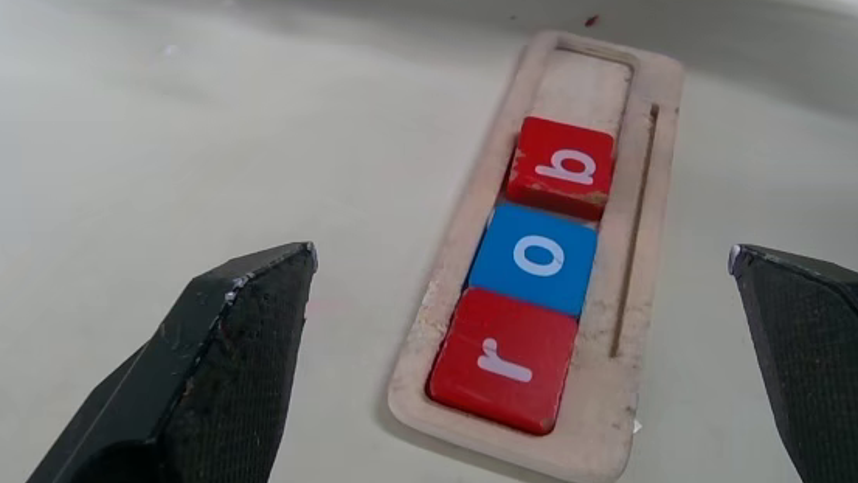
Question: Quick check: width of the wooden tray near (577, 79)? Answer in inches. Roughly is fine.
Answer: About 2 inches

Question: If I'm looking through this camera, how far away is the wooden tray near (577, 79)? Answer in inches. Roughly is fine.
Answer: About 9 inches

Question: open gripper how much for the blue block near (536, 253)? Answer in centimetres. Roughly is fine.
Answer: About 3 centimetres

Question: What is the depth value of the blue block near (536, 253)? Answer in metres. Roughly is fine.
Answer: About 0.16 metres

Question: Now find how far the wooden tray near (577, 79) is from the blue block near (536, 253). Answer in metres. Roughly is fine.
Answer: About 0.09 metres

